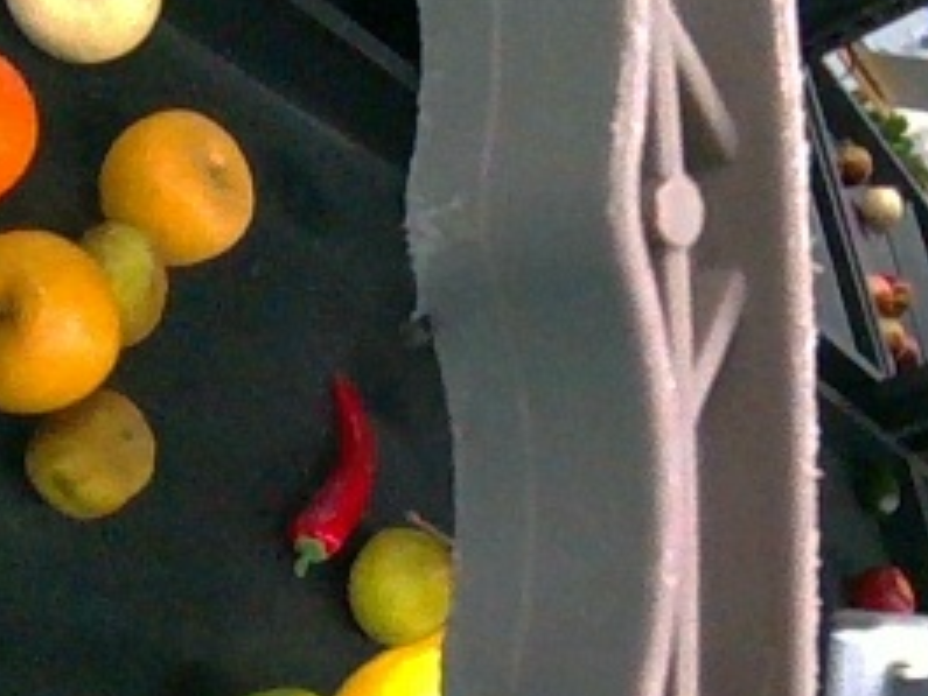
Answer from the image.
Q: In the camera image, which one lacks the other on its right side: the red chilli or the smaller yellow fruit located at (92,452)?
A: the red chilli
Q: If I put my fingers on the right side of the red chilli, from the camera's view, are they between the red chilli and the smaller yellow fruit located at (92,452)?
A: no
